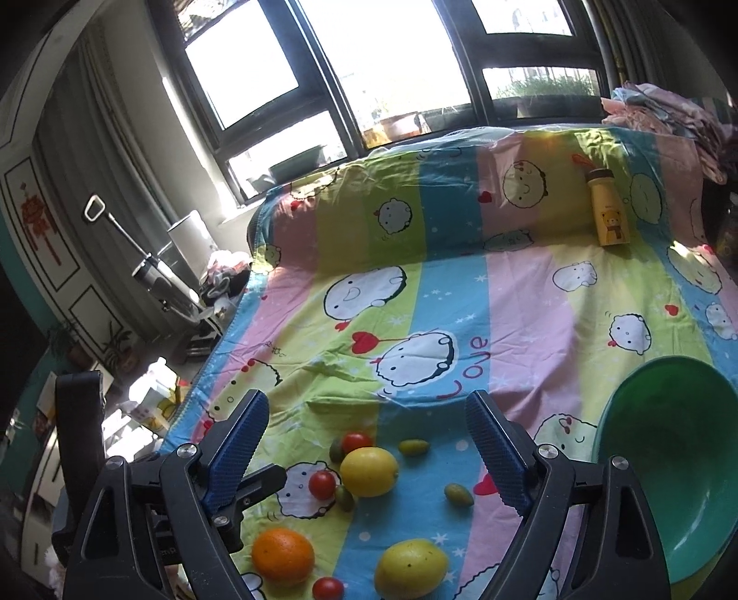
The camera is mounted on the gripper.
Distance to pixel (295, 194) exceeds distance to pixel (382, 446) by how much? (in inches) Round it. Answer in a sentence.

Behind pixel (382, 446), at a greater camera distance, sits pixel (295, 194), by 14 inches.

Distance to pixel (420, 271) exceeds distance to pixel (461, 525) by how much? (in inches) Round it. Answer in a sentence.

Behind pixel (461, 525), at a greater camera distance, sits pixel (420, 271), by 12 inches.

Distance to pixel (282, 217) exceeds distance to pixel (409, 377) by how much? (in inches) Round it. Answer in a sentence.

Behind pixel (409, 377), at a greater camera distance, sits pixel (282, 217), by 13 inches.

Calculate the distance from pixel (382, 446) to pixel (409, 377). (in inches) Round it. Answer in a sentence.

Pixel (409, 377) lies at a distance from pixel (382, 446) of about 3 inches.

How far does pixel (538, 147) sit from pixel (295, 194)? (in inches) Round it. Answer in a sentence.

The actual distance between pixel (295, 194) and pixel (538, 147) is close to 22 inches.

